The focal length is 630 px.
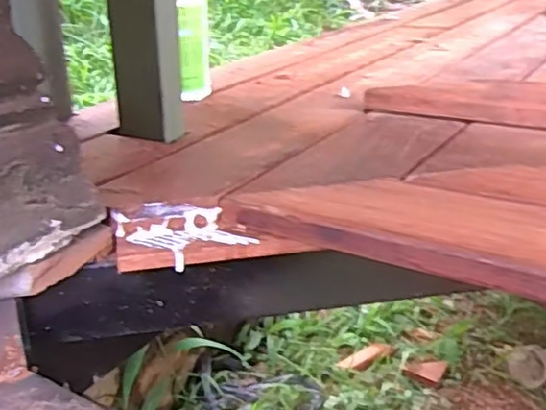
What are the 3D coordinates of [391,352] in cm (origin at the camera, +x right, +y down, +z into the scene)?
(26.0, 33.8, 146.9)

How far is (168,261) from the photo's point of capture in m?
0.404

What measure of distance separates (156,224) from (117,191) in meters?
0.037

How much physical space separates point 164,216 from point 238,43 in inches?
70.82

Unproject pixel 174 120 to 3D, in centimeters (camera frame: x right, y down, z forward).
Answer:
(-8.9, -7.4, 55.5)

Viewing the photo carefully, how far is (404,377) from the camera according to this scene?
4.648ft

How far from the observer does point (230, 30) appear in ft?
7.088

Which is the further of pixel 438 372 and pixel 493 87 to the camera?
pixel 438 372

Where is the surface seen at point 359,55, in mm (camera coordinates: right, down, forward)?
(111, -202, 899)

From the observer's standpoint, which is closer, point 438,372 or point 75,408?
point 75,408

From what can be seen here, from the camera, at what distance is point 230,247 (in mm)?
407

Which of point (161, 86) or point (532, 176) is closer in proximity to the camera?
point (532, 176)

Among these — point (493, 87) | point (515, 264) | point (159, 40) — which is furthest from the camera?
point (493, 87)

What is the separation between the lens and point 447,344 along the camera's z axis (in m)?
1.498

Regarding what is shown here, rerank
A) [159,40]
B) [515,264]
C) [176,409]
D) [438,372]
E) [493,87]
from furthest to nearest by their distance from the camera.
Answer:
[438,372]
[176,409]
[493,87]
[159,40]
[515,264]

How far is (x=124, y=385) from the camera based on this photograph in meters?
1.077

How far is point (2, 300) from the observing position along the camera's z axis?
35.9 centimetres

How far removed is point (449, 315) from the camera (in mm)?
1636

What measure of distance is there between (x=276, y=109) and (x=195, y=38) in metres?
0.123

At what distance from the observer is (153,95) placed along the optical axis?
539 mm

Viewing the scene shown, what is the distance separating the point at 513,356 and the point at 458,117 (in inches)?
41.61

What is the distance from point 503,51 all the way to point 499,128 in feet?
1.230

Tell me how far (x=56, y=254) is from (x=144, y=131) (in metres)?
0.209
